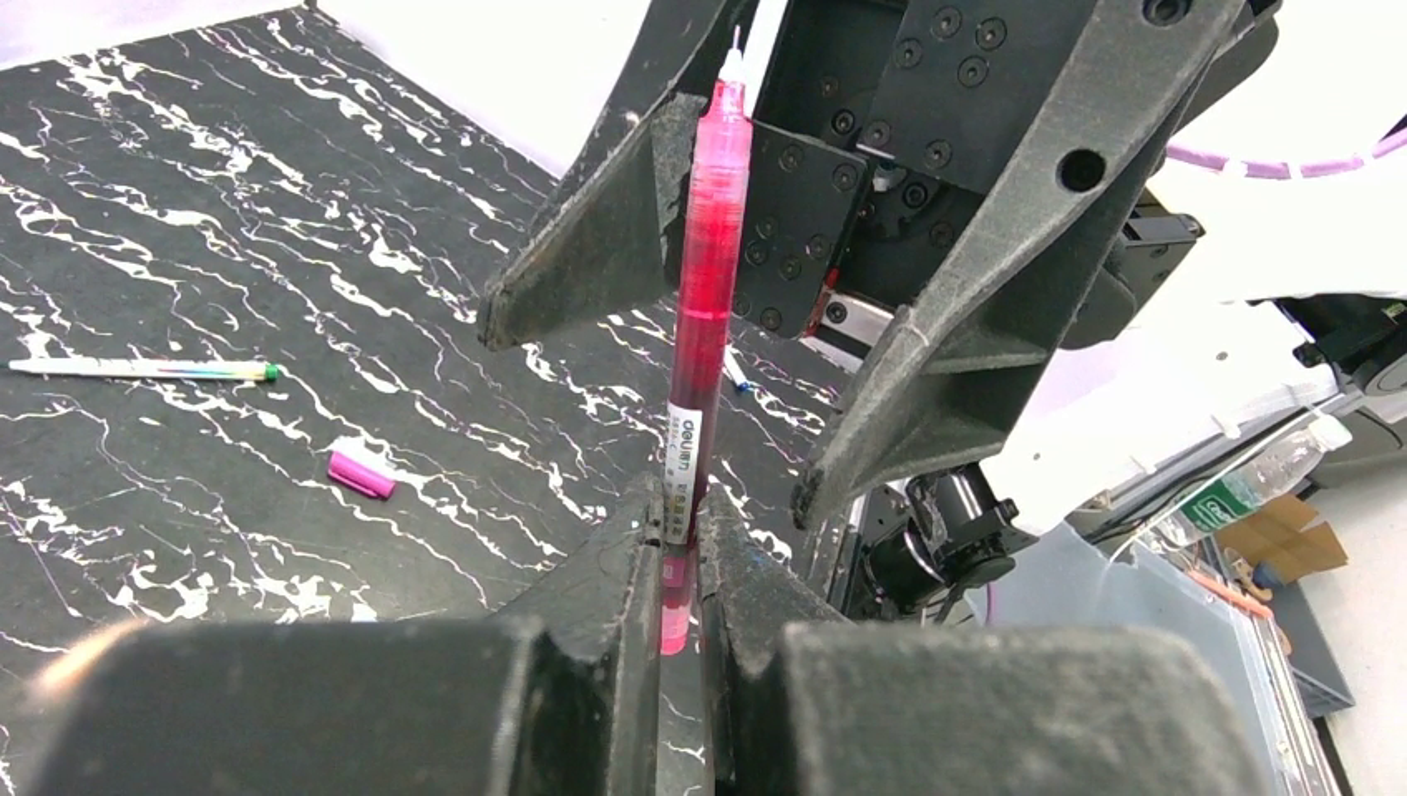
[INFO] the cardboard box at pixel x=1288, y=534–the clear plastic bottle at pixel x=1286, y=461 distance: 77.9 inches
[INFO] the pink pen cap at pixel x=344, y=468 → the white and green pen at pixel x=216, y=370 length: 4.0 inches
